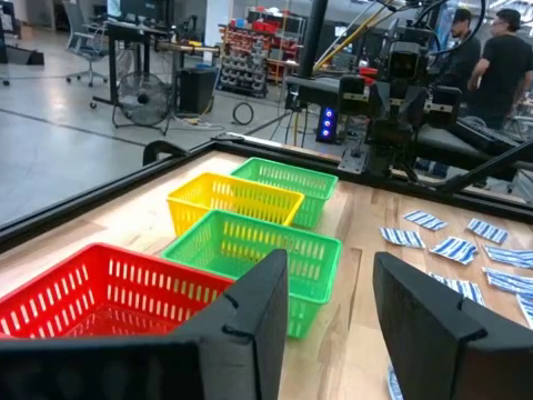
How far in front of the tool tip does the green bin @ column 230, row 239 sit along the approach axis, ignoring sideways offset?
0.291 meters

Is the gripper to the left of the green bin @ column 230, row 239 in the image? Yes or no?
no

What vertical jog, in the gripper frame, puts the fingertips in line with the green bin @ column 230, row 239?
down 0.131 meters

